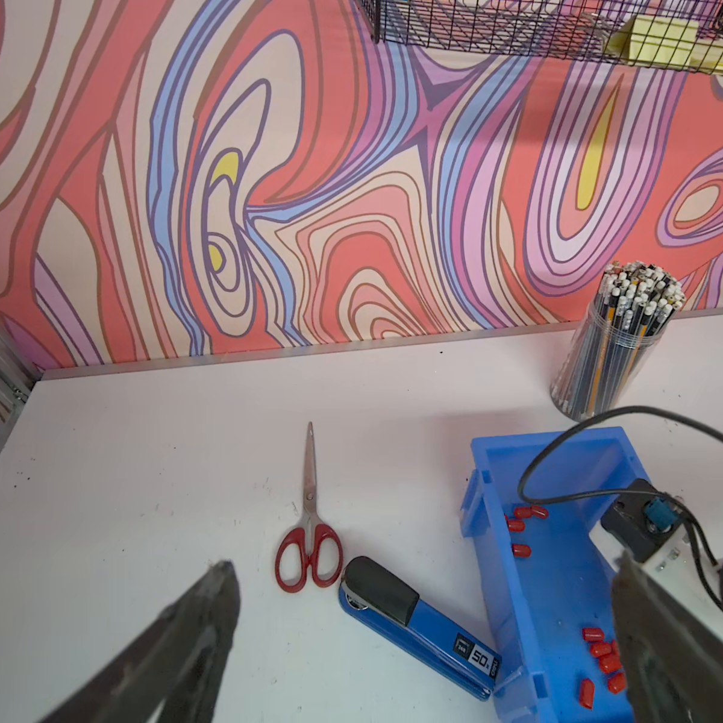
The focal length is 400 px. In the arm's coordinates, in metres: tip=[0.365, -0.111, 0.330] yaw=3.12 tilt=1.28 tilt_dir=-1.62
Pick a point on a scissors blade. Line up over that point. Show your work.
Scissors blade: at (311, 450)
Spot straight below the gripper: below the picture
Gap right in the picture ≈ -0.092 m
Gap up in the picture ≈ 0.238 m
Picture right, in the arm's axes = (cos(yaw), sin(yaw)) = (cos(3.12), sin(3.12)) = (-1.000, 0.022)
Picture up, in the arm's axes = (-sin(yaw), cos(yaw)) = (-0.022, -1.000)
Move = gap right * picture right + gap up * picture up = -0.092 * (-1.000, 0.022) + 0.238 * (-0.022, -1.000) = (0.087, -0.240) m
New position = tip + move = (0.365, -0.111) + (0.087, -0.240) = (0.452, -0.351) m
Distance to move = sqrt(0.087^2 + (-0.240)^2) = 0.255 m
Lined up before the move (within 0.02 m)? 0.255 >= 0.02, so no
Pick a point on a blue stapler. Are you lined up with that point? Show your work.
Blue stapler: at (379, 598)
Spot straight below the gripper: below the picture
Gap right in the picture ≈ -0.004 m
Gap up in the picture ≈ 0.077 m
Picture right, in the arm's axes = (cos(yaw), sin(yaw)) = (cos(3.12), sin(3.12)) = (-1.000, 0.022)
Picture up, in the arm's axes = (-sin(yaw), cos(yaw)) = (-0.022, -1.000)
Move = gap right * picture right + gap up * picture up = -0.004 * (-1.000, 0.022) + 0.077 * (-0.022, -1.000) = (0.002, -0.077) m
New position = tip + move = (0.365, -0.111) + (0.002, -0.077) = (0.367, -0.188) m
Distance to move = sqrt(0.002^2 + (-0.077)^2) = 0.077 m
Lined up (within 0.02 m)? 0.077 >= 0.02, so no
